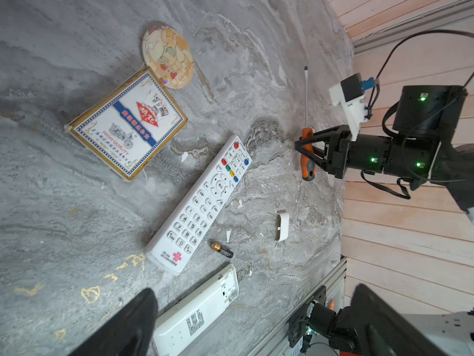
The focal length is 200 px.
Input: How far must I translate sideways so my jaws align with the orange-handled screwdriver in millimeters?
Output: Estimate: 121 millimetres right.
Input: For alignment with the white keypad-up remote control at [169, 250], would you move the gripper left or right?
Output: Left, that's it.
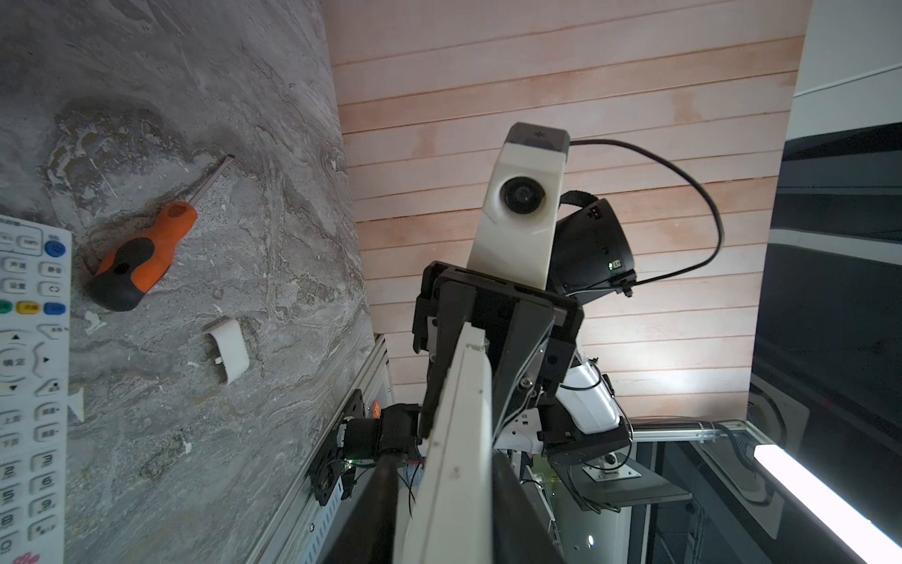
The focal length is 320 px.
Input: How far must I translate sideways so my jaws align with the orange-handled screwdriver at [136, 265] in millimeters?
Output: Estimate: 205 millimetres left.
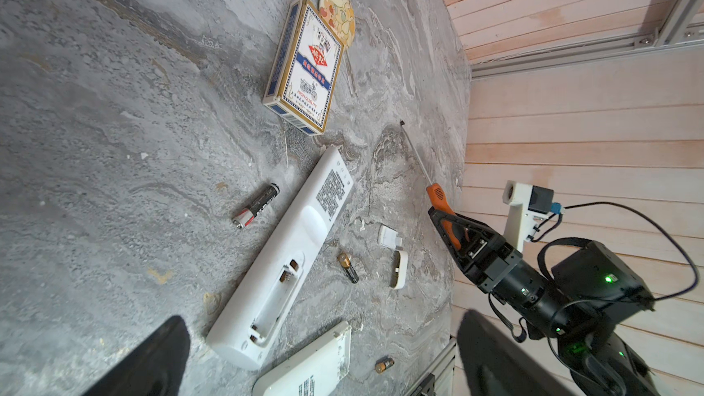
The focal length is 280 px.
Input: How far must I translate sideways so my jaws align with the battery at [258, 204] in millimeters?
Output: Estimate: 47 millimetres left.
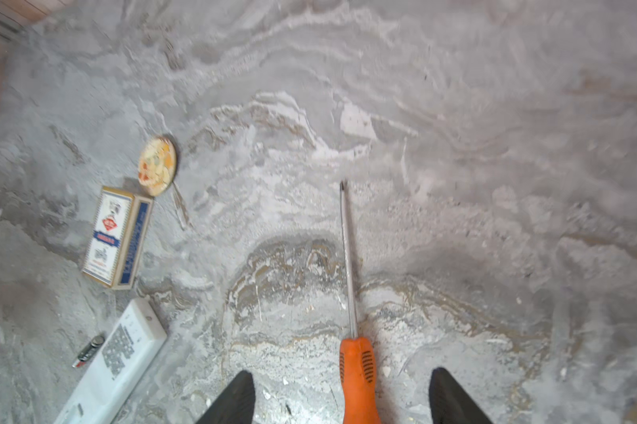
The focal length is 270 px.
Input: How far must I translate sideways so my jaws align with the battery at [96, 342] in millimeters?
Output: Estimate: 250 millimetres left.
